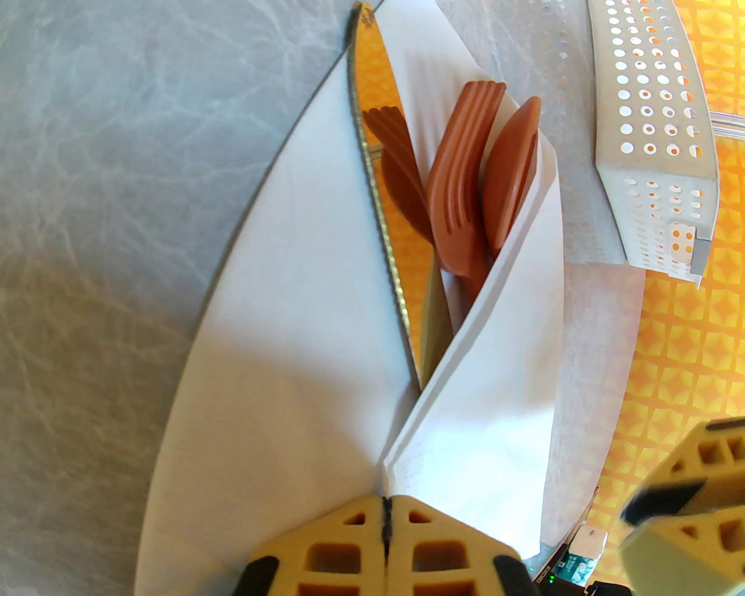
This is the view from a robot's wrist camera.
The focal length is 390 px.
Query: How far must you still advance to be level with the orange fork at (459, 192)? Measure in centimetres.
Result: 2.7 centimetres.
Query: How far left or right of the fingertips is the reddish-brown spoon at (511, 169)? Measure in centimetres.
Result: I'd say 3.8 centimetres to the right.
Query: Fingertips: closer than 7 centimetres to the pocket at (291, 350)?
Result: yes
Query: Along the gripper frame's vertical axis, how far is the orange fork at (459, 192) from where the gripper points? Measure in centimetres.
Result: It's 6.8 centimetres up in the gripper's frame.
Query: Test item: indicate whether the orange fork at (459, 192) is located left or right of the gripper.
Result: My answer: right.
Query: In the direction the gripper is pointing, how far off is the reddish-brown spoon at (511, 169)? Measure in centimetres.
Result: Approx. 2.6 centimetres.
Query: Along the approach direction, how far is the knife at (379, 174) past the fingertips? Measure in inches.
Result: 0.6 inches along the approach axis.
